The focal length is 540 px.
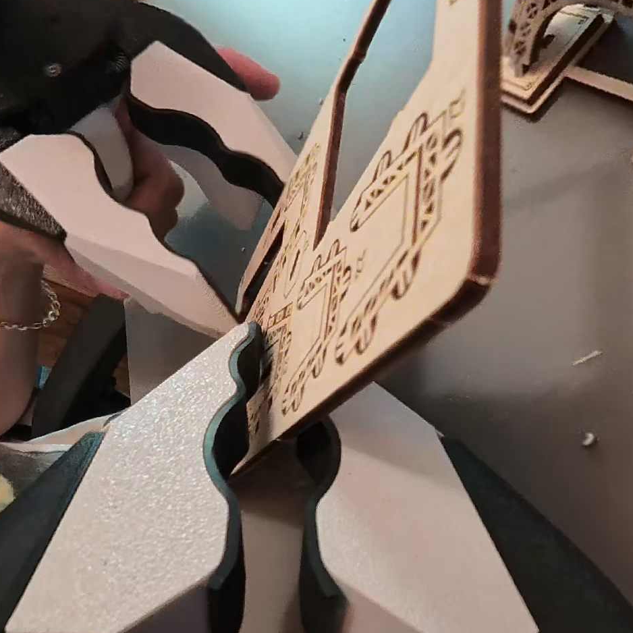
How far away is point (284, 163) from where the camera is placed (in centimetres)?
18.7

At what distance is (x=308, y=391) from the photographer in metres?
0.086

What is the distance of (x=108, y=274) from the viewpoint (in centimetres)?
16.9

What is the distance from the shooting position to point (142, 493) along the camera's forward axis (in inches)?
3.05

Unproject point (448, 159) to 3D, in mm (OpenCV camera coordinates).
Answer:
(13, -16, 61)

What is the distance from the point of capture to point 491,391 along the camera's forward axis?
0.128 metres

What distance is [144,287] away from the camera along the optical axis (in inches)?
6.55

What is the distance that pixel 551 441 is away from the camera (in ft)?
0.372

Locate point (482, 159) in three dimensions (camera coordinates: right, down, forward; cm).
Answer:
(1.5, -1.4, 5.6)

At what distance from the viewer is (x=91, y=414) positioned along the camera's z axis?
479 millimetres

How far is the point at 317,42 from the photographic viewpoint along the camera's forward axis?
10.62 inches
